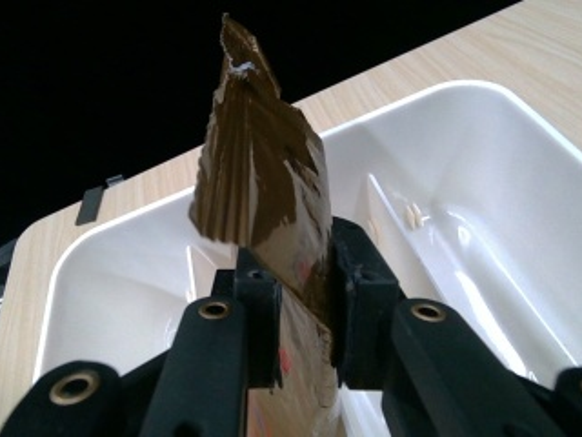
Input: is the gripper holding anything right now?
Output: a shiny brown-gold wrapper
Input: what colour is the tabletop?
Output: light wood / beige
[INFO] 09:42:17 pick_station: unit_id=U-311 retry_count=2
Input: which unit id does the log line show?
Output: U-311
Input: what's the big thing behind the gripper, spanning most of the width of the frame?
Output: It's a white plastic bin with dividers inside.
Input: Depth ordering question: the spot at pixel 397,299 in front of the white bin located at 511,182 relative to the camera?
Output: Yes
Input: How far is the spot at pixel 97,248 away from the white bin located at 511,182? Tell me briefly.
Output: roughly 21.6cm
